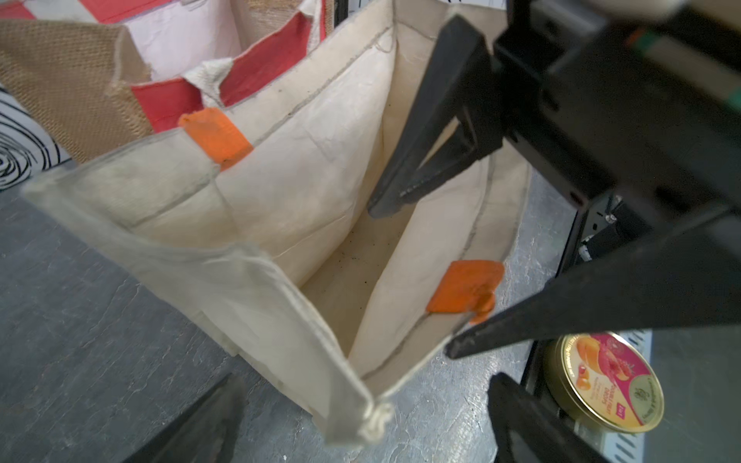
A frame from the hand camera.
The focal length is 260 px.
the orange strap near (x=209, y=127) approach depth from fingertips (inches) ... 3.9
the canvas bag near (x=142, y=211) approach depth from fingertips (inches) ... 1.8
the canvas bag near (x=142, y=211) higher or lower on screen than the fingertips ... higher
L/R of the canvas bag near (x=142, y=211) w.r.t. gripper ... left
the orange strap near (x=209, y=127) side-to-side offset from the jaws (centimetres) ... 9.2 left
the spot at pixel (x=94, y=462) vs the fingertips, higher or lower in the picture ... lower
